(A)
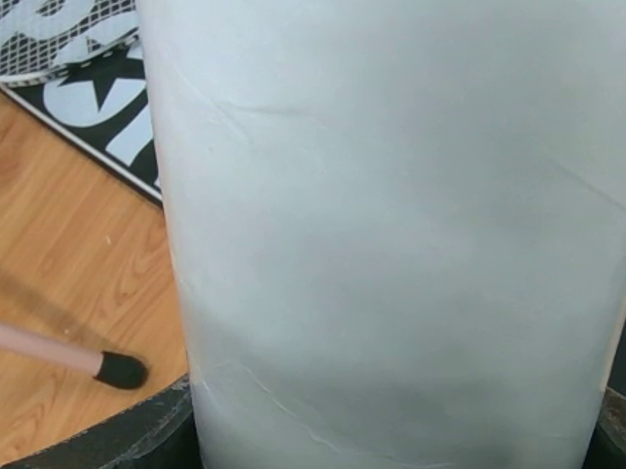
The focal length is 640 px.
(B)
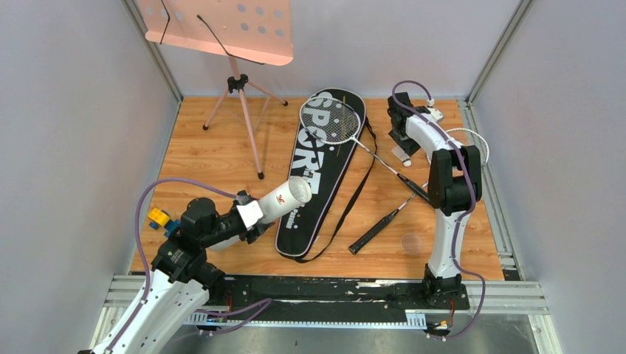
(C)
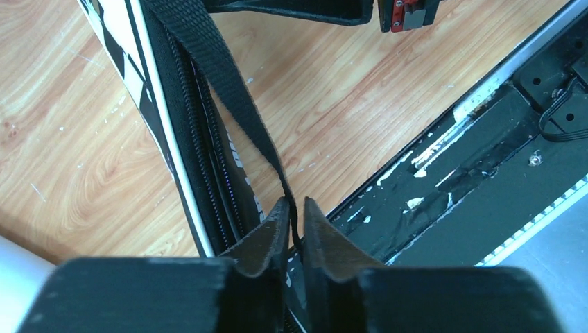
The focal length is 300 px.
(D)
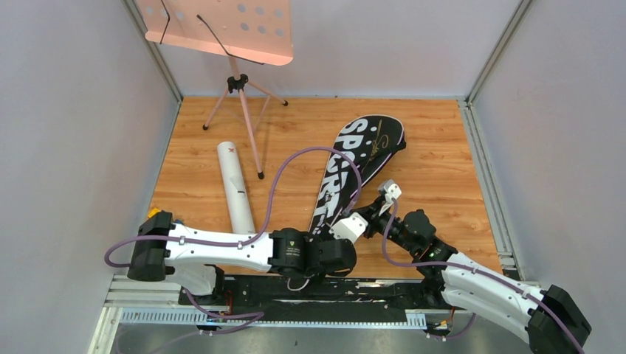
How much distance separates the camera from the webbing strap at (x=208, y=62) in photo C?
Measured from the camera, the webbing strap at (x=208, y=62) in photo C is 4.3 in away.
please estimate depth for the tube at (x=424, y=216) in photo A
The tube at (x=424, y=216) in photo A has a depth from the camera of 2.4 in.
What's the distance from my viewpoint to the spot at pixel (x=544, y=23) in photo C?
The spot at pixel (x=544, y=23) in photo C appears at a camera distance of 9.6 in.
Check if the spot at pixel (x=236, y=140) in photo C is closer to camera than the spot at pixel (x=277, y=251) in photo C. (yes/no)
No
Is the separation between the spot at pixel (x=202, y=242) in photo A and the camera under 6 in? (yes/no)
Yes
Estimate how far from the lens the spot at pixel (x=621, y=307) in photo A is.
The depth at the spot at pixel (x=621, y=307) in photo A is 2.9 in.
